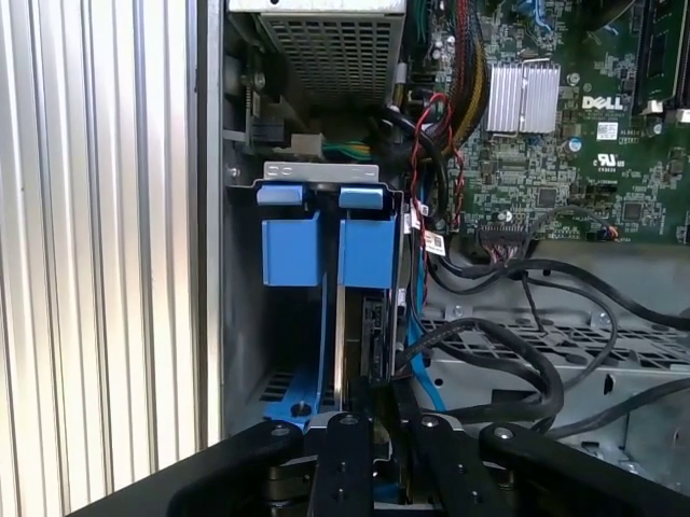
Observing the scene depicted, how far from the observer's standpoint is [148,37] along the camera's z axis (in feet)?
1.032

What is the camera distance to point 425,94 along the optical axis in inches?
10.39

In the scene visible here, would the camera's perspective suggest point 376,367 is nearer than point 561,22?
Yes

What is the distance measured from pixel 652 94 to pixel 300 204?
24.9 centimetres

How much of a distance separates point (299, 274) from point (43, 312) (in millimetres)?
287

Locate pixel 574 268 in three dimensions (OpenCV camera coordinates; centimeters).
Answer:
(16.4, 0.3, 30.2)

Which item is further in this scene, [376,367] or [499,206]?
[499,206]

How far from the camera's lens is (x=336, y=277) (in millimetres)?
184

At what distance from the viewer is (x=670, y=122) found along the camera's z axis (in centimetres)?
26.6

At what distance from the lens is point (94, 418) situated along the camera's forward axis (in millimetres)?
348

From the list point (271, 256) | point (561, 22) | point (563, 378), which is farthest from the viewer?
point (561, 22)

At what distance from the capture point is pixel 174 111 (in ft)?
1.052

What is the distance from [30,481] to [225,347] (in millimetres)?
320

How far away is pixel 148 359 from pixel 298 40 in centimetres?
27.8

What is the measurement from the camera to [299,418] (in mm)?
200

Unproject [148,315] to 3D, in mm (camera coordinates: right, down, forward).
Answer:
(-156, 41, 339)

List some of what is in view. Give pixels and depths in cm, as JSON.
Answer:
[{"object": "disk", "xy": [367, 251], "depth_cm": 16.5}]

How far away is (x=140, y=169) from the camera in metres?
0.326
